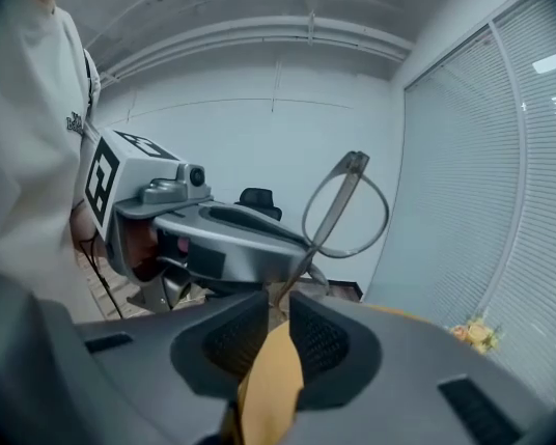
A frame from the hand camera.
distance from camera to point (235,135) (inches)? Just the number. 62
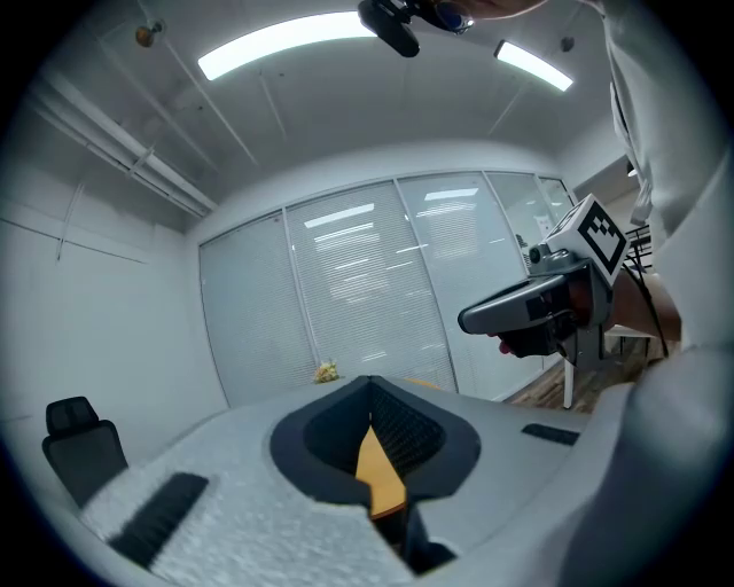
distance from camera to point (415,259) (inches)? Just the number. 56
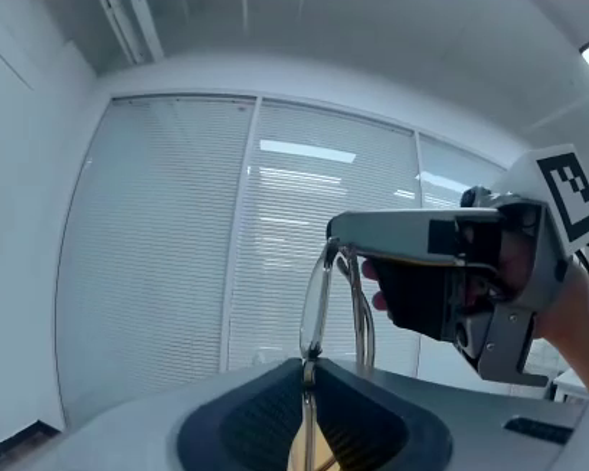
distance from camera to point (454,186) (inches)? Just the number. 52
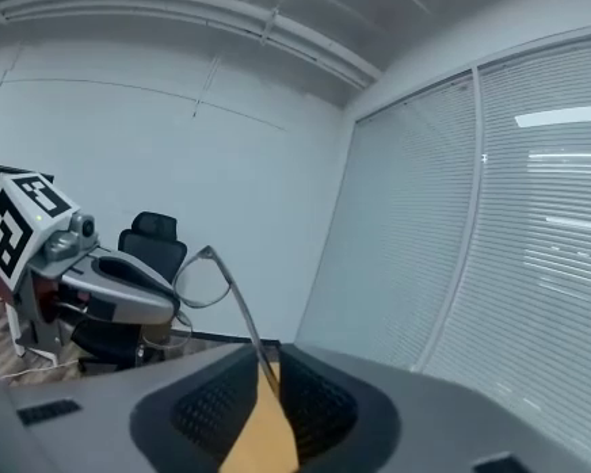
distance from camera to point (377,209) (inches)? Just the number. 52
